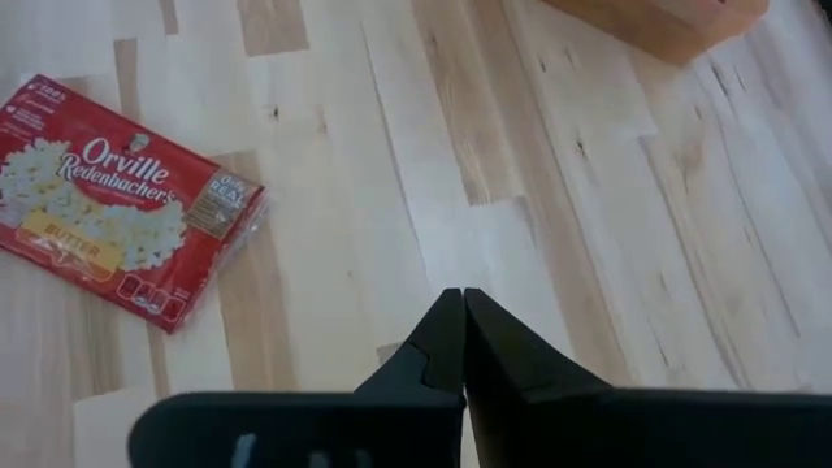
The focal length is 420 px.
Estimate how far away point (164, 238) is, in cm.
26.0
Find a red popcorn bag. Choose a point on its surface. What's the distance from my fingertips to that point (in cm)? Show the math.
Where the fingertips would meet: pixel (457, 307), depth ≈ 10.9 cm
Red popcorn bag: pixel (128, 215), depth ≈ 26.1 cm
Forward = object depth - fingertip depth = 26.1 - 10.9 = 15.2 cm
Right of the fingertips ≈ -19.0 cm
Down from the fingertips ≈ -3.1 cm
Total distance = sqrt(forward^2 + right^2 + down^2) = sqrt(15.2^2 + (-19.0)^2 + (-3.1)^2) = 24.5 cm
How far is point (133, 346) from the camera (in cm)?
24.5
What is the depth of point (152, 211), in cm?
26.3
